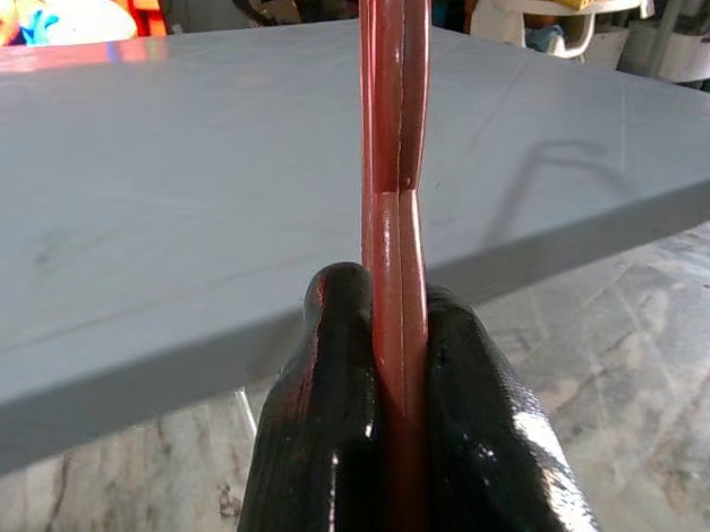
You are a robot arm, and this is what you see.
depth check: the red bar at (393,220) beyond pixel (249,217)? -> No.
Give the 3D distance separating pixel (413,200) and the red bar at (393,220). Reply in plain English. -> My estimate is 0.6 cm.
Would you say pixel (548,215) sits under 35 cm away from the camera? -> Yes.
